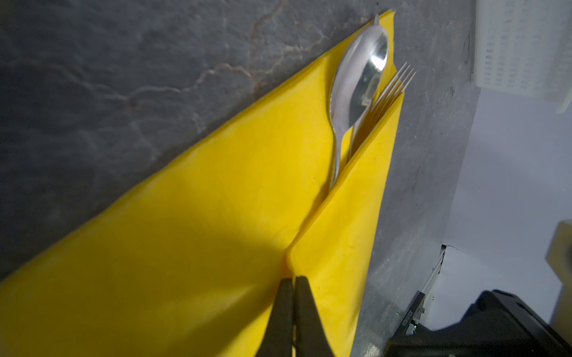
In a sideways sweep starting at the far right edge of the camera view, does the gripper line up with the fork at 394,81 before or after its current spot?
Before.
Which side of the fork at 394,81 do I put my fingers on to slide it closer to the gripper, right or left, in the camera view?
Right.
